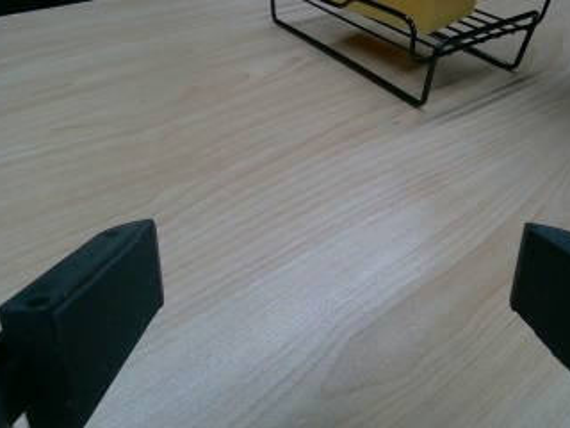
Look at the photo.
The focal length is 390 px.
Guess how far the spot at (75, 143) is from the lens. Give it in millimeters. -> 241 millimeters.
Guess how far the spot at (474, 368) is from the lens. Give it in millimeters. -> 140 millimeters.
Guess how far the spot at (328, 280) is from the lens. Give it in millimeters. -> 169 millimeters.
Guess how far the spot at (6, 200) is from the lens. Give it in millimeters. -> 207 millimeters.
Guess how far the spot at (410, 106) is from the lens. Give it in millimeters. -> 264 millimeters.
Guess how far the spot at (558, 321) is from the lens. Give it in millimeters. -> 79 millimeters.
